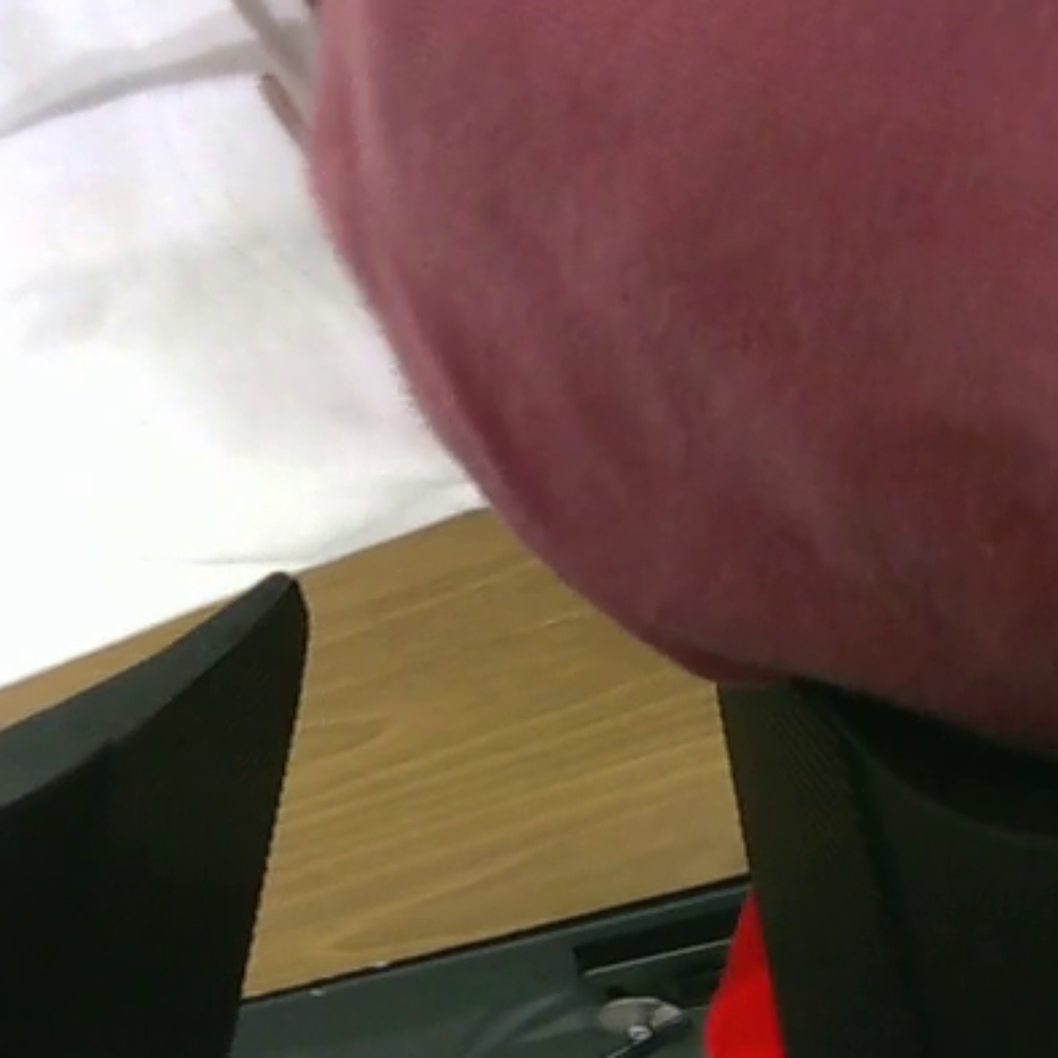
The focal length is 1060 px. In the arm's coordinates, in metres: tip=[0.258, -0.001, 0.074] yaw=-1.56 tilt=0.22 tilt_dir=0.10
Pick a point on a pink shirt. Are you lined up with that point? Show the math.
Pink shirt: at (863, 208)
Going straight down, the gripper lands at: (517, 357)
Offset right in the picture ≈ 0.035 m
Offset up in the picture ≈ 0.068 m
Picture right, in the arm's axes = (cos(yaw), sin(yaw)) = (cos(-1.56), sin(-1.56)) = (0.011, -1.000)
Picture up, in the arm's axes = (-sin(yaw), cos(yaw)) = (1.000, 0.011)
Move = offset right × picture right + offset up × picture up = 0.035 × (0.011, -1.000) + 0.068 × (1.000, 0.011) = (0.068, -0.034) m
Goal = tip + move = (0.258, -0.001) + (0.068, -0.034) = (0.326, -0.035) m
Length of the move = √(0.068² + (-0.034)²) = 0.076 m
Lined up (within 0.02 m)? 0.076 ≥ 0.02, so no
